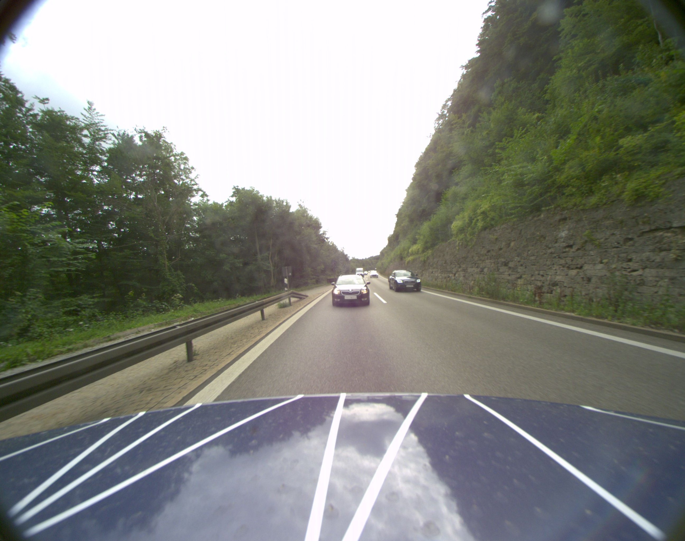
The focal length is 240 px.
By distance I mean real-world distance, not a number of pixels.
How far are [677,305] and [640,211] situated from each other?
8.81 ft

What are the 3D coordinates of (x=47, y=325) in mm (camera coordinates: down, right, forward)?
(2062, -11751, 9539)

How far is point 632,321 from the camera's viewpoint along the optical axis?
6.01 m

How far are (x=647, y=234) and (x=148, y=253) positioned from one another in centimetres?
3333

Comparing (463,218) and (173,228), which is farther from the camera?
(173,228)

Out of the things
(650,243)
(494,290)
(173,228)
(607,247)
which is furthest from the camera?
(173,228)

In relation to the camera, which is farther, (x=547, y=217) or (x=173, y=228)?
(x=173, y=228)

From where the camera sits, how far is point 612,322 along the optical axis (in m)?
6.26

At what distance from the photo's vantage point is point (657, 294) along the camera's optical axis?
5.86 m

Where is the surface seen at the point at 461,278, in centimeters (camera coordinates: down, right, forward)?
(35, 794, 1621)

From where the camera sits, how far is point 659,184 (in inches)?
248

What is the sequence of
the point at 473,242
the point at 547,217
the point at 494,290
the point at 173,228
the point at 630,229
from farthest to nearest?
the point at 173,228, the point at 473,242, the point at 494,290, the point at 547,217, the point at 630,229

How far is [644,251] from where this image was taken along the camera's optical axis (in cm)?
630

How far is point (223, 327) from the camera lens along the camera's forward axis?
5782mm

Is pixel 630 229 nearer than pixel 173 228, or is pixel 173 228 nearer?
pixel 630 229

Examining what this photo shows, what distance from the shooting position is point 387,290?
774 inches

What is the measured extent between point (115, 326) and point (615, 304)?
18.1 meters

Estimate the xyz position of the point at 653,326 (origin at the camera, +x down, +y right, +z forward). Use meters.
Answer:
(1.24, 7.13, 5.54)

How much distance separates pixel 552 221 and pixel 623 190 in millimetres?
2426

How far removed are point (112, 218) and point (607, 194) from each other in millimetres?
28048

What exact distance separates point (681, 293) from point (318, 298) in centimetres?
1382

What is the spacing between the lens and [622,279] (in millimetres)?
6449

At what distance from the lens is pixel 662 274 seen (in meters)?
5.75
